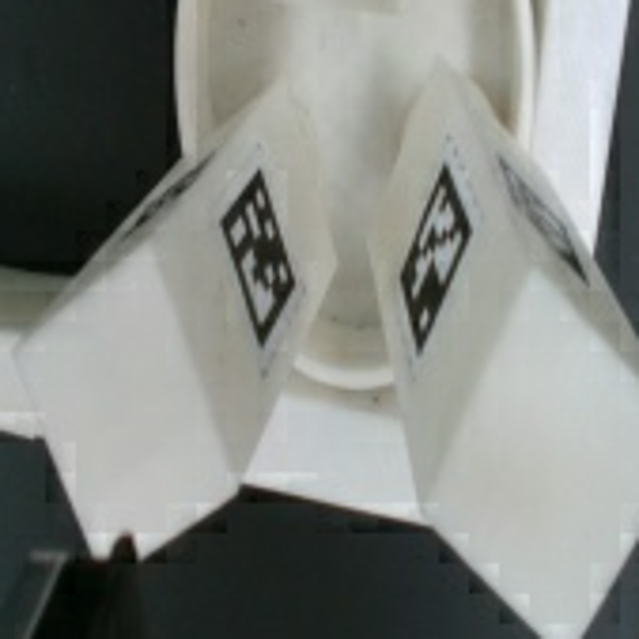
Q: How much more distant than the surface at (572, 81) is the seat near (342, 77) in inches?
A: In this image, the seat near (342, 77) is behind the surface at (572, 81) by roughly 1.2 inches.
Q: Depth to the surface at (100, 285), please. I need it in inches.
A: In camera coordinates, the surface at (100, 285) has a depth of 4.9 inches.
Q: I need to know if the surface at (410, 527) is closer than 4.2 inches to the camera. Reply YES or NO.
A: NO
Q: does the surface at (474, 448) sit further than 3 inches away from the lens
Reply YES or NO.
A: YES
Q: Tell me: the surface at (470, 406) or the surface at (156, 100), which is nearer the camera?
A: Of the surface at (470, 406) and the surface at (156, 100), the shallower in depth is the surface at (470, 406).
